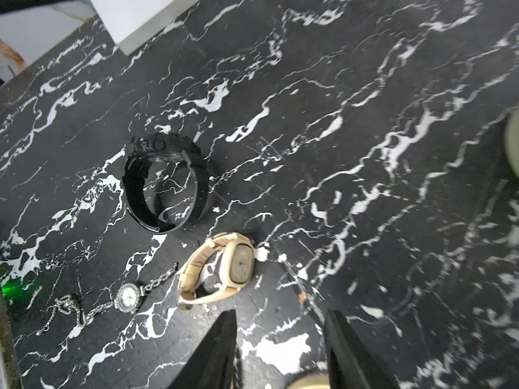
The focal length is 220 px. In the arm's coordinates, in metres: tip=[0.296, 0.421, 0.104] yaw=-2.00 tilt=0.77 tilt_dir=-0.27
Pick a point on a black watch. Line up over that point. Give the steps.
Black watch: pixel (167, 182)
Spot straight below the gripper: (304, 297)
Gap right in the picture ≈ -0.136 m
Gap up in the picture ≈ 0.098 m
Picture right, in the arm's axes = (cos(yaw), sin(yaw)) = (cos(-2.00), sin(-2.00)) = (-0.416, -0.909)
Picture up, in the arm's axes = (-sin(yaw), cos(yaw)) = (0.909, -0.416)
Move = gap right · picture right + gap up · picture up = -0.136 · (-0.416, -0.909) + 0.098 · (0.909, -0.416) = (0.146, 0.083) m
Target = tip + move = (0.296, 0.421) + (0.146, 0.083) = (0.442, 0.504) m
Length of the move = √(0.146² + 0.083²) = 0.168 m
Lined up to begin with (within 0.02 m)? 0.168 ≥ 0.02, so no
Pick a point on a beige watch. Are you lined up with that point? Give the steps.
Beige watch: pixel (228, 266)
Spot straight below the gripper: (304, 297)
Gap right in the picture ≈ -0.052 m
Gap up in the picture ≈ 0.021 m
Picture right, in the arm's axes = (cos(yaw), sin(yaw)) = (cos(-2.00), sin(-2.00)) = (-0.416, -0.909)
Picture up, in the arm's axes = (-sin(yaw), cos(yaw)) = (0.909, -0.416)
Move = gap right · picture right + gap up · picture up = -0.052 · (-0.416, -0.909) + 0.021 · (0.909, -0.416) = (0.041, 0.039) m
Target = tip + move = (0.296, 0.421) + (0.041, 0.039) = (0.337, 0.460) m
Length of the move = √(0.041² + 0.039²) = 0.057 m
Lined up (within 0.02 m)? 0.057 ≥ 0.02, so no
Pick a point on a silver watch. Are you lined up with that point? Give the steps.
Silver watch: pixel (128, 296)
Spot straight below the gripper: (304, 297)
Gap right in the picture ≈ -0.155 m
Gap up in the picture ≈ -0.003 m
Picture right, in the arm's axes = (cos(yaw), sin(yaw)) = (cos(-2.00), sin(-2.00)) = (-0.416, -0.909)
Picture up, in the arm's axes = (-sin(yaw), cos(yaw)) = (0.909, -0.416)
Move = gap right · picture right + gap up · picture up = -0.155 · (-0.416, -0.909) + (-0.003) · (0.909, -0.416) = (0.062, 0.142) m
Target = tip + move = (0.296, 0.421) + (0.062, 0.142) = (0.358, 0.563) m
Length of the move = √(0.062² + 0.142²) = 0.155 m
Lined up (within 0.02 m)? 0.155 ≥ 0.02, so no
